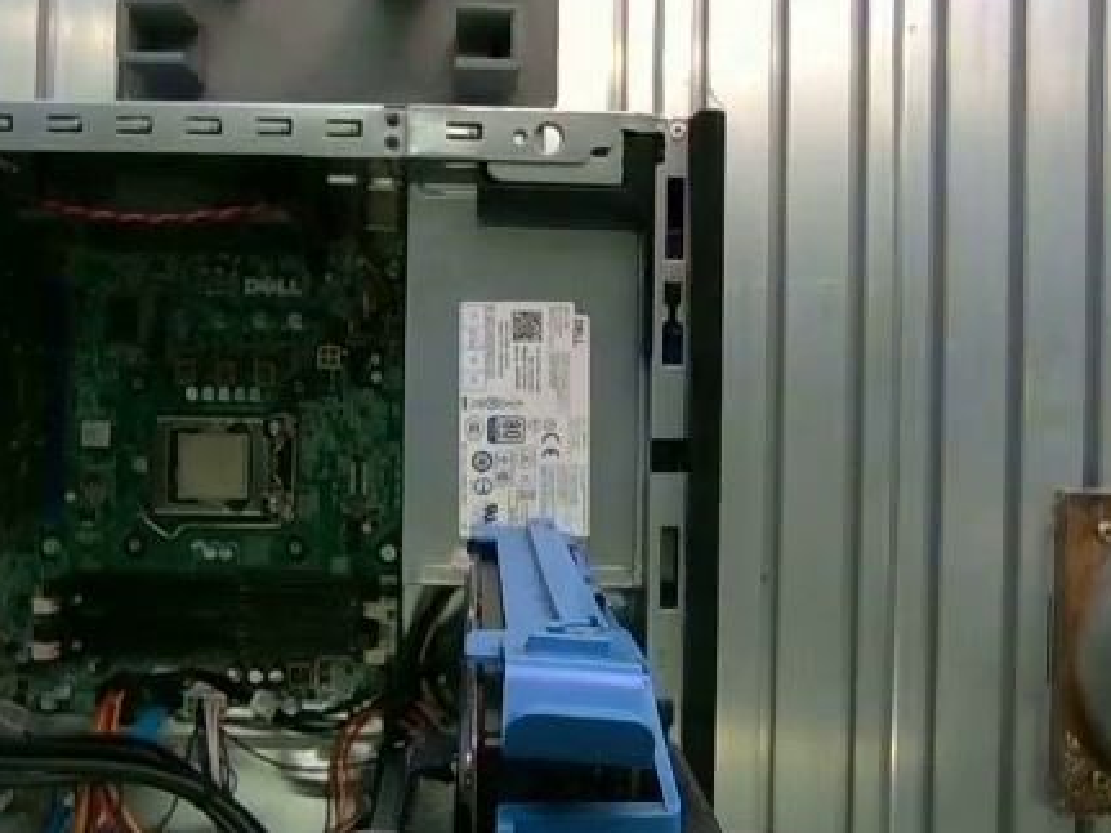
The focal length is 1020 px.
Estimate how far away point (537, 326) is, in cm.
33.6
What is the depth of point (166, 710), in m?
0.45
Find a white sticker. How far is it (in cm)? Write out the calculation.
Location: (524, 352)
Edge pixels: (460, 419), (589, 419)
Size in pixels = 589 − 460 = 129 px
Actual size ≈ 4.2 cm
Depth = focal length × actual size / size in pixels = 1020 × 4.2 / 129 = 33.2 cm
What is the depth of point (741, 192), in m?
0.50
